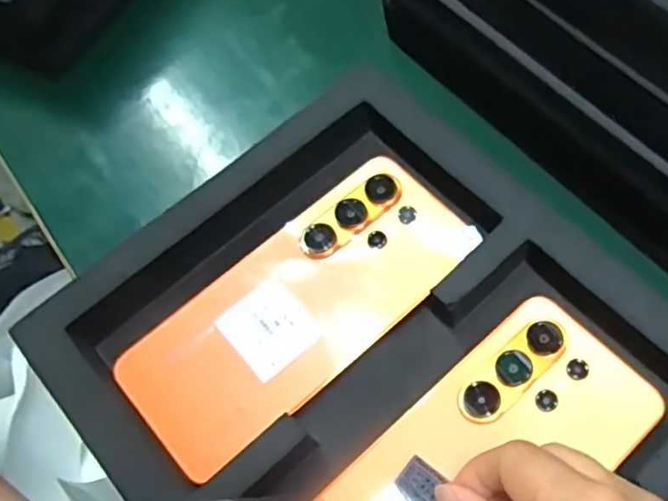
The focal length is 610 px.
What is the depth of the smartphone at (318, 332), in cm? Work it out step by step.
Opposite edges: (149, 428), (440, 199)
True span parallel to the image plane: about 17.5 cm
Apparent span = sqrt((440 - 149)^2 + (428 - 199)^2) = 370 px
Distance = focal length * true span / apparent span = 610 * 17.5 / 370 = 28.9 cm
